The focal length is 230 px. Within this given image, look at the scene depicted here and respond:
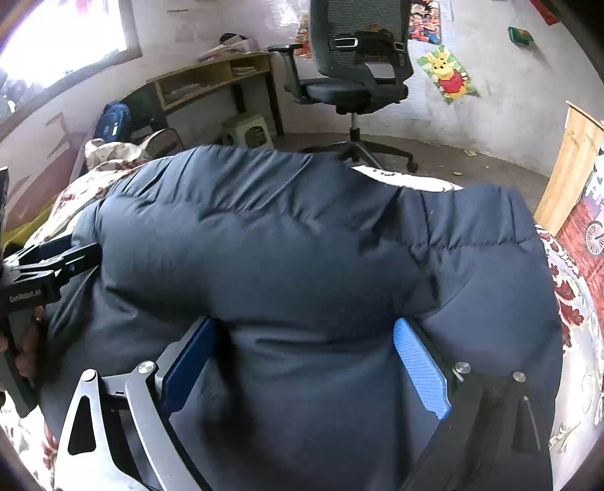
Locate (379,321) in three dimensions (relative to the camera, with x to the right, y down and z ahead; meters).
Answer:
(0.039, 0.033, 0.110)

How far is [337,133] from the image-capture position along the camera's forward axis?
5.211 feet

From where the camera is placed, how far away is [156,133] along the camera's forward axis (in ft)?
1.886

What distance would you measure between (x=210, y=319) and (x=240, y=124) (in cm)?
147.2

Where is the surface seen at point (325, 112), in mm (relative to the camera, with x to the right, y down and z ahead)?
(162, -1069, 1498)

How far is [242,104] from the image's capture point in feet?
5.140

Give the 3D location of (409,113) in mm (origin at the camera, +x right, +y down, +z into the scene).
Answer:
(750, -1004, 1300)

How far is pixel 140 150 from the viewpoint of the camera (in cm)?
51.3

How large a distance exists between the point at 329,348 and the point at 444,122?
1.796 metres

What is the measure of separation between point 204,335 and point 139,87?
93.6cm

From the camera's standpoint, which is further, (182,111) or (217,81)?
(182,111)

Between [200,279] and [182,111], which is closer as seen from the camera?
[200,279]

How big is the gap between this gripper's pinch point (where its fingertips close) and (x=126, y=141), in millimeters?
895

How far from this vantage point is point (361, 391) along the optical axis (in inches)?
3.72

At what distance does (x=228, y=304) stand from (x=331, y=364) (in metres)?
0.059

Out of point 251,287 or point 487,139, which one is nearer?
point 251,287

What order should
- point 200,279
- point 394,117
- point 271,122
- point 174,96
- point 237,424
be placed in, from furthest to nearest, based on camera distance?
point 271,122
point 394,117
point 174,96
point 200,279
point 237,424

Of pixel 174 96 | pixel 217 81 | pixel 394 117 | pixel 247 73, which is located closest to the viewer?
pixel 174 96

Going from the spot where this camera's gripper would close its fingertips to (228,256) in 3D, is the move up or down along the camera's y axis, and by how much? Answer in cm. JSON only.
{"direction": "up", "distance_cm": 3.6}

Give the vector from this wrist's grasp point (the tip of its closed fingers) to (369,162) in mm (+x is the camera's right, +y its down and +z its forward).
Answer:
(296, -460, 839)

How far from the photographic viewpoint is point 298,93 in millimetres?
745

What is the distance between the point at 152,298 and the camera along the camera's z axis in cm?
10.9

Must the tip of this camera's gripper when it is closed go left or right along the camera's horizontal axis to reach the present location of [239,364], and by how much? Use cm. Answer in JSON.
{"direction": "left", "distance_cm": 3.4}

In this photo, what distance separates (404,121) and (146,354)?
1.812m

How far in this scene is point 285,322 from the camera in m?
0.109

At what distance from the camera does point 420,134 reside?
1.378m

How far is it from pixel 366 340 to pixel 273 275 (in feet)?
0.187
